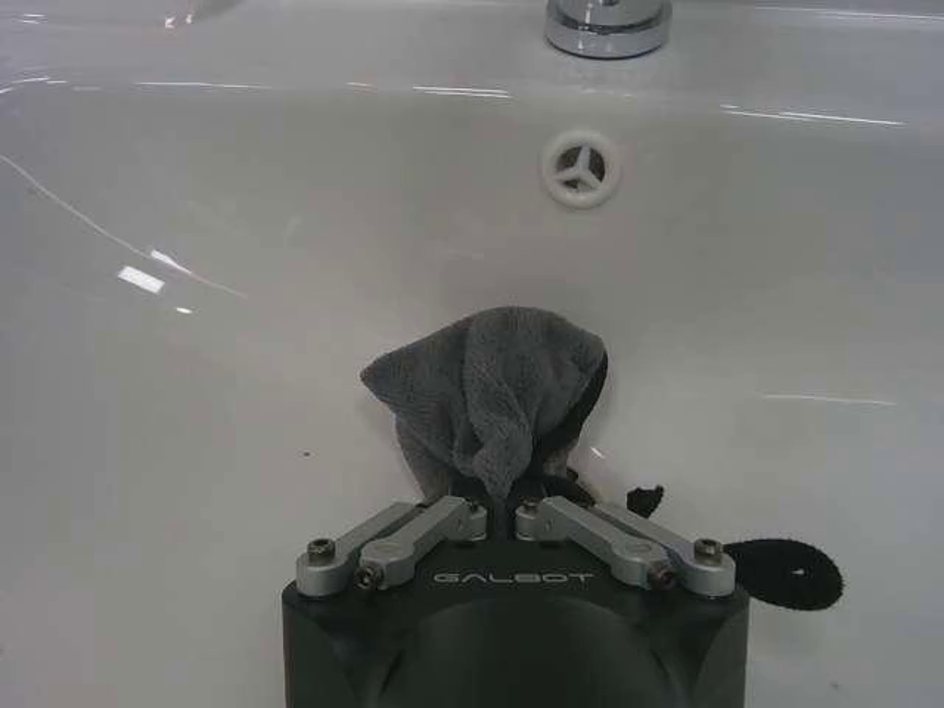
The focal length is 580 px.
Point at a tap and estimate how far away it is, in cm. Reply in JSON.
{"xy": [584, 28], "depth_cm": 21.7}
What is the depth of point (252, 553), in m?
0.22
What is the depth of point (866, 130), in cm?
18.1
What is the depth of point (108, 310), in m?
0.28
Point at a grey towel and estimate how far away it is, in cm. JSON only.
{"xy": [493, 391], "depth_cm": 18.9}
